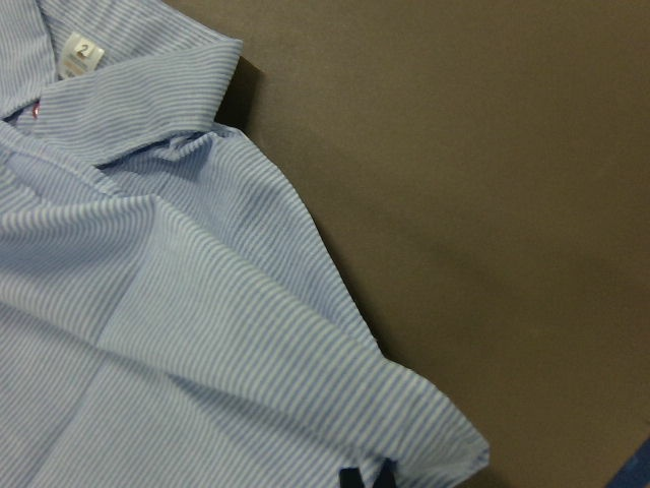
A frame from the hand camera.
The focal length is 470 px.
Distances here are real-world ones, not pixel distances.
| point (113, 196) to point (474, 235) dist | 16.3 cm. |
| depth to point (375, 37) | 21.6 cm. |
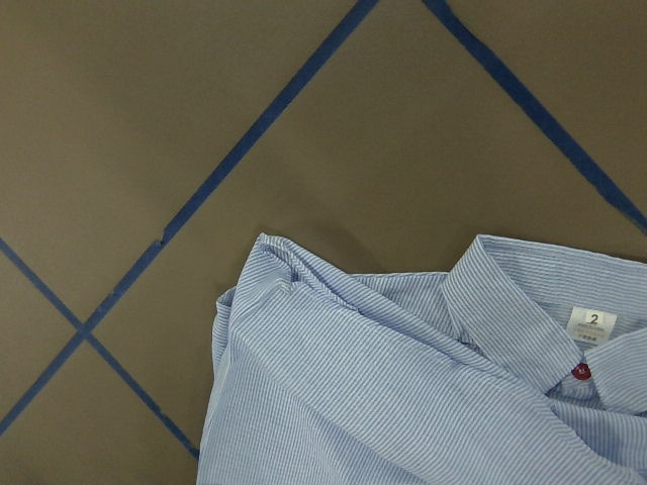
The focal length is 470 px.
| point (289, 167) to point (420, 313) dist | 13.7 cm. |
| depth to point (289, 167) | 33.0 cm. |
